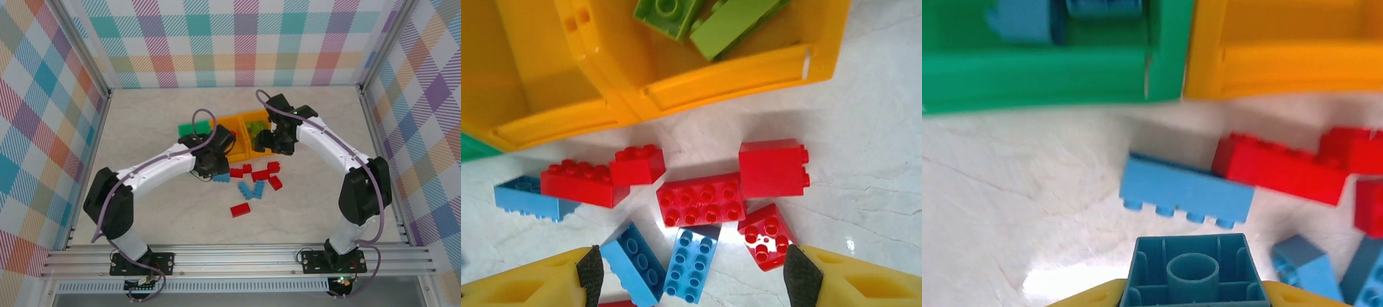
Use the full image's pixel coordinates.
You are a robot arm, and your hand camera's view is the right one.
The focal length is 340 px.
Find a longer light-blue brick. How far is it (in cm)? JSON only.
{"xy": [1185, 192], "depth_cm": 16.0}
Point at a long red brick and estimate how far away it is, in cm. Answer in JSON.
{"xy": [1279, 170], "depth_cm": 16.7}
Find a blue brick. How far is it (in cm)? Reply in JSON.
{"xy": [1196, 296], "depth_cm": 7.8}
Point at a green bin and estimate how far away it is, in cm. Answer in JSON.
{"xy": [1052, 76], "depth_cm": 13.3}
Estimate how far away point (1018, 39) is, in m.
0.135
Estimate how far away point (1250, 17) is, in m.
0.179
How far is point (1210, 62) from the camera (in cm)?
13.5
